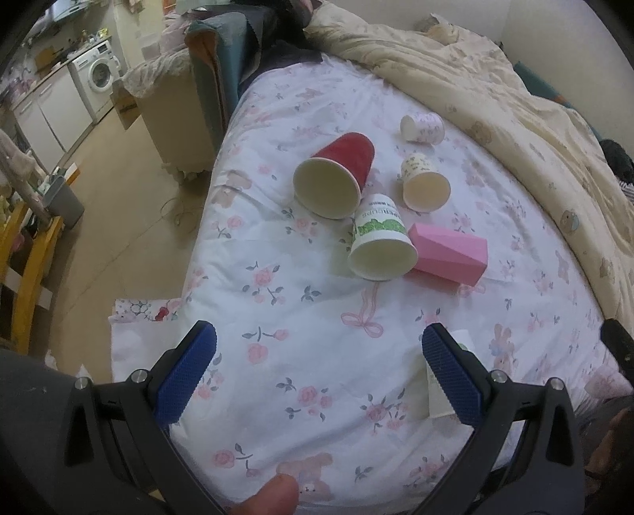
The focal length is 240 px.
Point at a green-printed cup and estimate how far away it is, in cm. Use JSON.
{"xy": [380, 241], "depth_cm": 22.8}
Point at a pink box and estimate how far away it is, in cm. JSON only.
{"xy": [452, 253], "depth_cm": 24.6}
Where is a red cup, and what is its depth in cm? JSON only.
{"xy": [337, 178], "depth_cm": 26.3}
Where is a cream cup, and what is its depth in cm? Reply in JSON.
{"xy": [424, 182], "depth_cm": 29.7}
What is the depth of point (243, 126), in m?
0.373
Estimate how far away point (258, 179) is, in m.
0.317
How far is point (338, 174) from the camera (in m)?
0.259
